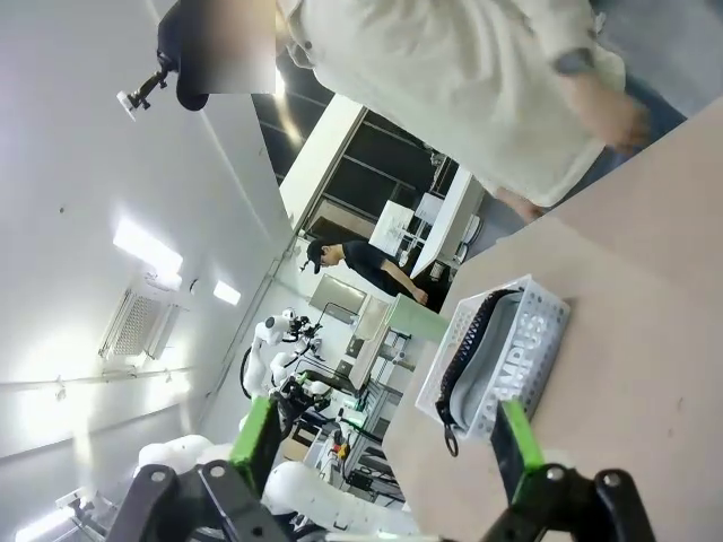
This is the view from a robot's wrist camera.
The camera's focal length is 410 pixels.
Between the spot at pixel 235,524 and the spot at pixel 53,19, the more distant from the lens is the spot at pixel 53,19.
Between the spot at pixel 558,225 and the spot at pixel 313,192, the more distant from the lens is the spot at pixel 313,192.
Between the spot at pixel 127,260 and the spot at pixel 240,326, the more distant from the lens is the spot at pixel 240,326.
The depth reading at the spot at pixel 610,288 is 0.4 metres.
